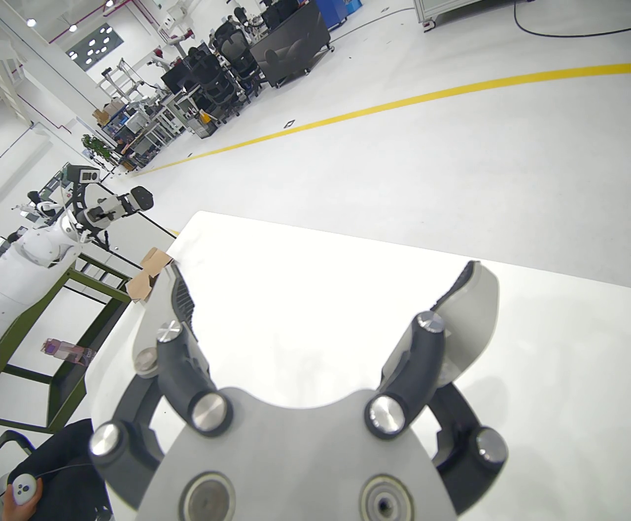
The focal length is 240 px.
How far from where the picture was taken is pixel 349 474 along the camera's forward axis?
0.045 meters

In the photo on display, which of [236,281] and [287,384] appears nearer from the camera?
[287,384]

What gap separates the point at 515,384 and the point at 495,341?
38mm

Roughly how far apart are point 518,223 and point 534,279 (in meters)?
0.828

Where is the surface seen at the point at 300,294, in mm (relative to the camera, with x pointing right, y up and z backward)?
(-16, -77, -371)

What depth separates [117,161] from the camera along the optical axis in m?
4.113

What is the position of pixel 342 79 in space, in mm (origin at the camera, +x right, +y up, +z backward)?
(345, 1814, -2488)

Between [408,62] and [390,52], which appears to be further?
[390,52]

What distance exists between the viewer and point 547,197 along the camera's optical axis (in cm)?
81.8

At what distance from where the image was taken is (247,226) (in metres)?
0.558

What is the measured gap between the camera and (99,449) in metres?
0.053

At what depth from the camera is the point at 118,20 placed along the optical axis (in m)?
4.410

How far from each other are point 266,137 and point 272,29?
1.362 meters

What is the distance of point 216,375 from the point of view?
1.226 ft

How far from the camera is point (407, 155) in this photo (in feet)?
4.384

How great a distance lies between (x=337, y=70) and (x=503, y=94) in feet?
6.914

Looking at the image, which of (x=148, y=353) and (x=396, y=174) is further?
(x=396, y=174)

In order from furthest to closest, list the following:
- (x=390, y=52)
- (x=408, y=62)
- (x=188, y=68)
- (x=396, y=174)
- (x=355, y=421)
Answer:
(x=188, y=68)
(x=390, y=52)
(x=408, y=62)
(x=396, y=174)
(x=355, y=421)

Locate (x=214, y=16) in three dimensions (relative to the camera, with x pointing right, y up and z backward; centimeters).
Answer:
(-186.2, 443.0, -420.7)

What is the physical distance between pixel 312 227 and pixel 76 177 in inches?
41.68

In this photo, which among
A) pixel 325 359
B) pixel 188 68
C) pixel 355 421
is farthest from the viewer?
pixel 188 68

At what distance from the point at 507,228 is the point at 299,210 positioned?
1.089 meters

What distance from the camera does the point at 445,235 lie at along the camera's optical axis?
0.956 meters
